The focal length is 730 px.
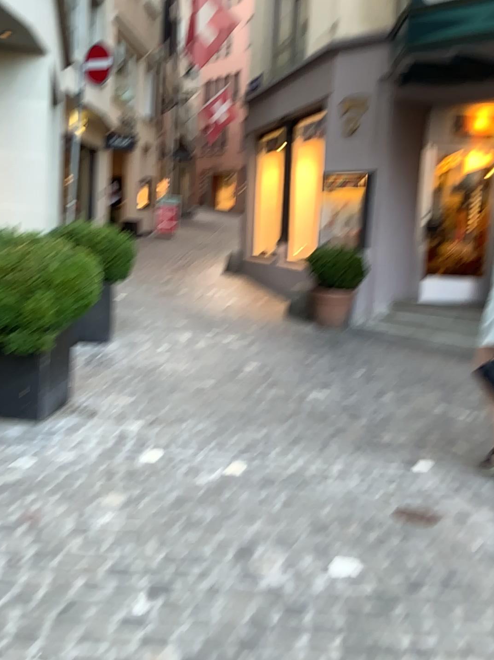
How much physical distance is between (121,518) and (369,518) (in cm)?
113

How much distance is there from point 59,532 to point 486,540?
1799 mm

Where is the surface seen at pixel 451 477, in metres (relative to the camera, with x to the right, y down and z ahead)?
(1.05, 0.76, 3.83)

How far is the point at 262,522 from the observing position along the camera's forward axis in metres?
3.33

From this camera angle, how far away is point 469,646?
2.48 m

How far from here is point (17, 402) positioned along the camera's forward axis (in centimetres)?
430

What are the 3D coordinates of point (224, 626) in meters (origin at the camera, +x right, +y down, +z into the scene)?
(-0.08, 0.99, 2.49)

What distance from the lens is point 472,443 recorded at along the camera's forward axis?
13.6ft

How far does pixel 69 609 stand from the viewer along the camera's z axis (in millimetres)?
2466

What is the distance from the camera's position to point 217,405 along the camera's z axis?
4910mm

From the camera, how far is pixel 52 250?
14.6 ft

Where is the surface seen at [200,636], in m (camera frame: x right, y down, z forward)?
(-0.15, 1.00, 2.41)

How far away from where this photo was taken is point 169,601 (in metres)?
2.59

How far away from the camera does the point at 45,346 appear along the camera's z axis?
4.26m

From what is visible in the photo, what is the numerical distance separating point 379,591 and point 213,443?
1697 millimetres
